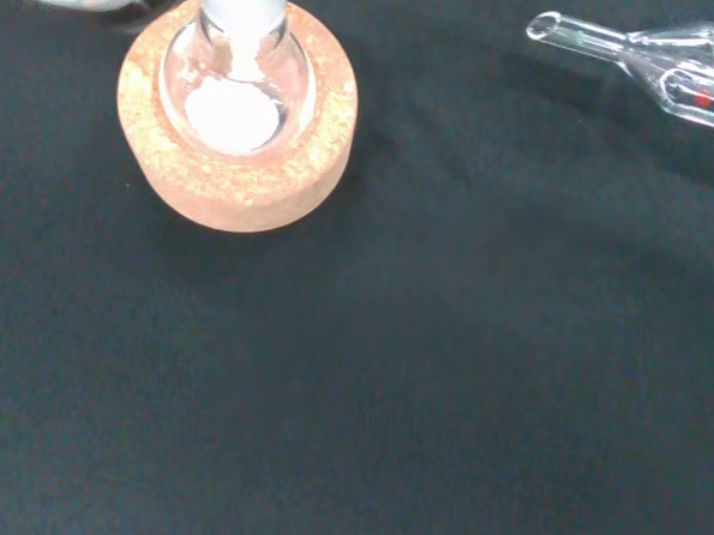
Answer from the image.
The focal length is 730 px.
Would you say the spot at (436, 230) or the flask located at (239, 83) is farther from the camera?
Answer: The spot at (436, 230).
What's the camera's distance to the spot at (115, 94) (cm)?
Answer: About 27.0 cm.
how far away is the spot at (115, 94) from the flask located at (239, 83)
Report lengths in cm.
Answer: About 7.0 cm.
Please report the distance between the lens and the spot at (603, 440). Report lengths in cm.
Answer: About 25.4 cm.
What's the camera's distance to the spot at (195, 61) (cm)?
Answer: About 22.6 cm.
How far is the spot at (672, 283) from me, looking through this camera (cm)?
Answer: About 27.2 cm.
